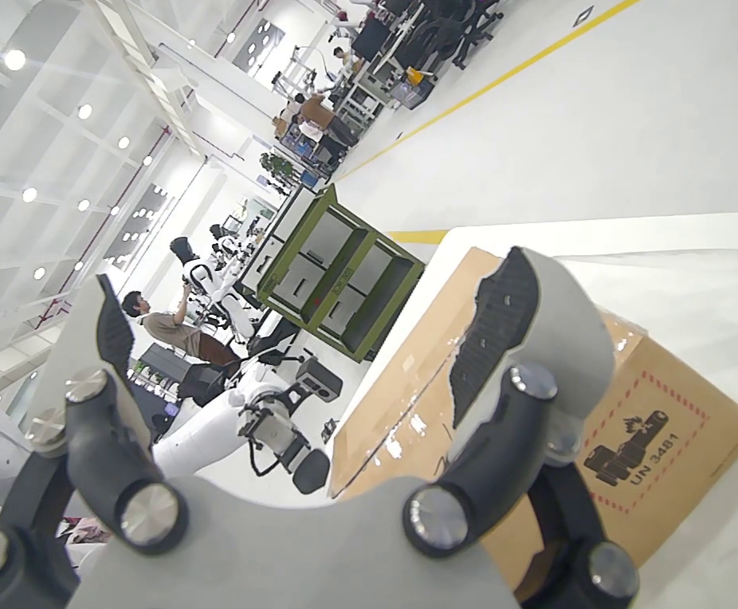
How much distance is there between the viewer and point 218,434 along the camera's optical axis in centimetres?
66.6

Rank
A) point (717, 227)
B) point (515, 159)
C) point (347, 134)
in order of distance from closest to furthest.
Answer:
point (717, 227), point (515, 159), point (347, 134)

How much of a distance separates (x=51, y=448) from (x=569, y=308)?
112 mm

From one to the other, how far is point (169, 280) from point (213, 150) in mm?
2484

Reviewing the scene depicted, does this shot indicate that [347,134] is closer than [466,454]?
No

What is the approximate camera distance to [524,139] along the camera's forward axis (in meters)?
2.143

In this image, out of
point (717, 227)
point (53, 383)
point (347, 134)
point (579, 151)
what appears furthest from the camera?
point (347, 134)

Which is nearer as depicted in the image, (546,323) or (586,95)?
(546,323)

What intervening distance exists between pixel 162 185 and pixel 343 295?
19.207 feet

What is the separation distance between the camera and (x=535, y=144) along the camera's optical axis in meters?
2.032

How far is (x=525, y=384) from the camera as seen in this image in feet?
0.263

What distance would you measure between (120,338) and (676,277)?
512mm

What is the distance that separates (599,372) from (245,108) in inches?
265.75

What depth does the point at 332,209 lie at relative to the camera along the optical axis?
6.626ft

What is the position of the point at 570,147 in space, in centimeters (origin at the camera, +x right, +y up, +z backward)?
(92.6, 72.2, -178.4)

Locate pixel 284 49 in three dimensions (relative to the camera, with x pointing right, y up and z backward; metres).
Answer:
(-1.539, 4.661, -6.251)

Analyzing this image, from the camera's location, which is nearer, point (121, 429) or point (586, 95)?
point (121, 429)

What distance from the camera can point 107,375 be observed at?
7.8cm

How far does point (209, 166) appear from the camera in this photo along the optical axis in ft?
20.669

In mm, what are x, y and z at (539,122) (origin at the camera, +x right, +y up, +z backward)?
(939, 996, -2096)

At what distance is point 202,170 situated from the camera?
247.50 inches

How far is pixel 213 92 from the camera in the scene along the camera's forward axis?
5523 mm
